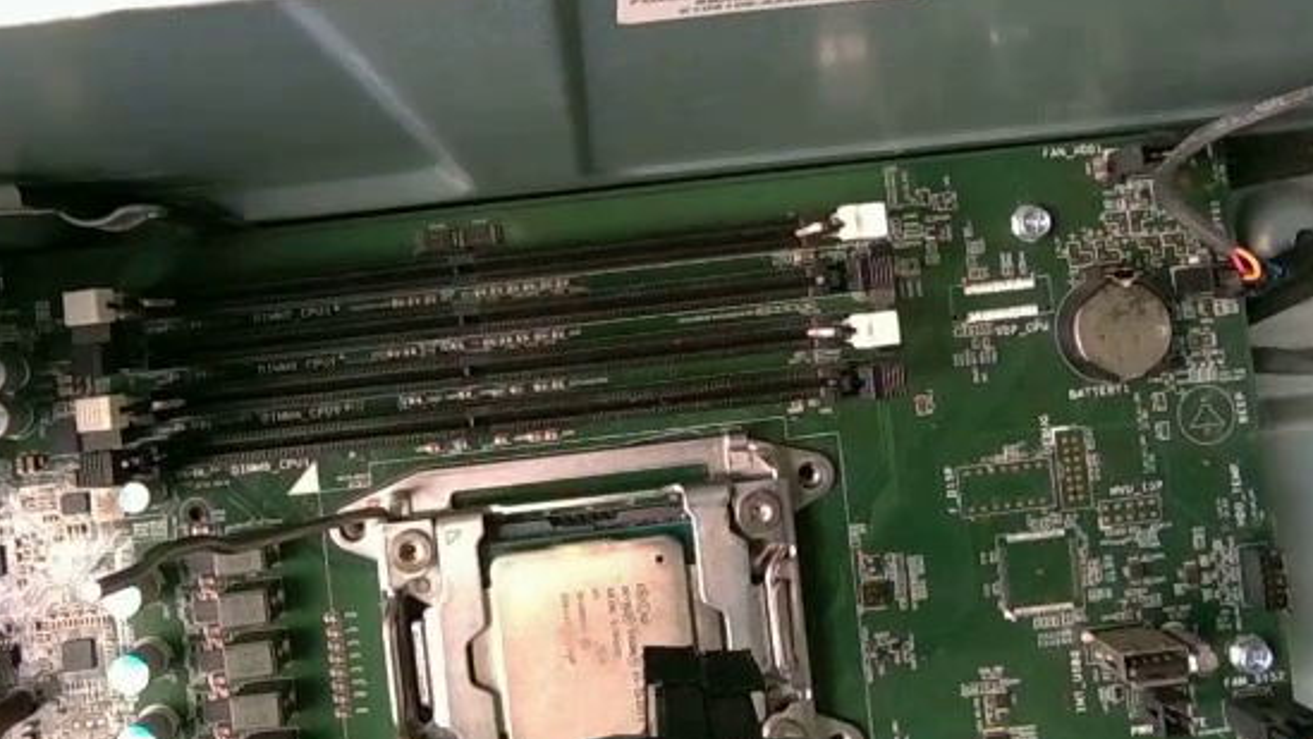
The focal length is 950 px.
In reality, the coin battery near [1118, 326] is 23 millimetres wide.
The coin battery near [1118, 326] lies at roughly 191 millimetres from the camera.
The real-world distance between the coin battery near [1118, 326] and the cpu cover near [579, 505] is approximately 115 millimetres.
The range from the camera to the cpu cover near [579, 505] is 192 millimetres.
